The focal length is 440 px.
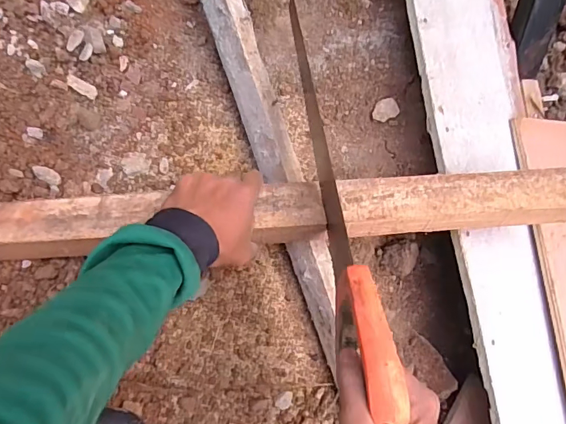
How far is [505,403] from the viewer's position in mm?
550

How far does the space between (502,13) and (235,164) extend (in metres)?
0.48

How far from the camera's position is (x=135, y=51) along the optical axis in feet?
1.80

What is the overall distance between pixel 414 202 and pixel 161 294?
11.42 inches

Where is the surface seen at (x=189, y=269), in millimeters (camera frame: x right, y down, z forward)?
(-78, 48, 368)

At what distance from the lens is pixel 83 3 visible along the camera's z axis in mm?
536

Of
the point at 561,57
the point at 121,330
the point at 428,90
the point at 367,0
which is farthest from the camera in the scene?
the point at 561,57

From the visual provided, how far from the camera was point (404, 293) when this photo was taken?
0.64 m

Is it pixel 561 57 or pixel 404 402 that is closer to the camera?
pixel 404 402

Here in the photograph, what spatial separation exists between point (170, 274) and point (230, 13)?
0.32 metres

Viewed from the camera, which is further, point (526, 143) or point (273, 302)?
point (526, 143)

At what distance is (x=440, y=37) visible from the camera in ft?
1.91

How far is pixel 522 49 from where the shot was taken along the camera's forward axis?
73.8 cm

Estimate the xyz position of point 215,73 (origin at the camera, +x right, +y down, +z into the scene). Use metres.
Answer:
(-0.086, -0.178, 0.565)

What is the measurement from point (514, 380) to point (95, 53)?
2.153ft

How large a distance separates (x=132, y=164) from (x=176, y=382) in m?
0.26

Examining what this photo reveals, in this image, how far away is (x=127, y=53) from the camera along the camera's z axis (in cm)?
54.4

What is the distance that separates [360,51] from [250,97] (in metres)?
0.19

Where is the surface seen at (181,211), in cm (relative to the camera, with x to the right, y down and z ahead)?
(-9.6, 0.0, 41.6)

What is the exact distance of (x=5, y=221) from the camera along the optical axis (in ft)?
1.46

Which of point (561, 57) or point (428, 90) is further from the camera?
point (561, 57)

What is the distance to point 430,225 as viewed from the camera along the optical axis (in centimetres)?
49.2

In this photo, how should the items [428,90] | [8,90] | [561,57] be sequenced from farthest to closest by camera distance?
1. [561,57]
2. [428,90]
3. [8,90]
